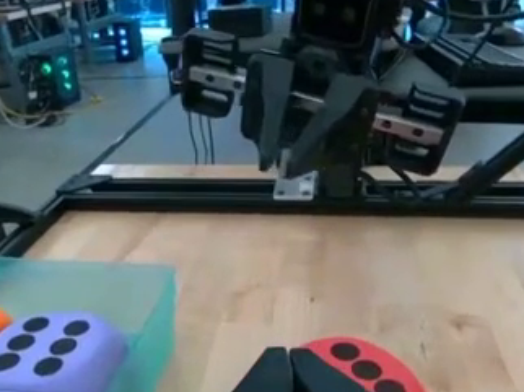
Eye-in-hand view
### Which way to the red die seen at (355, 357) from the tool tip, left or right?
right

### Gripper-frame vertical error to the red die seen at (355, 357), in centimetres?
down 9

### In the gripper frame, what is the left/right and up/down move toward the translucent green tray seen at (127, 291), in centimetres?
left 10, down 11

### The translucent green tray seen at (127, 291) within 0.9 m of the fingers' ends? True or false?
True

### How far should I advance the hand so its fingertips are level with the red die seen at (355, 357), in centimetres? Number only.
17

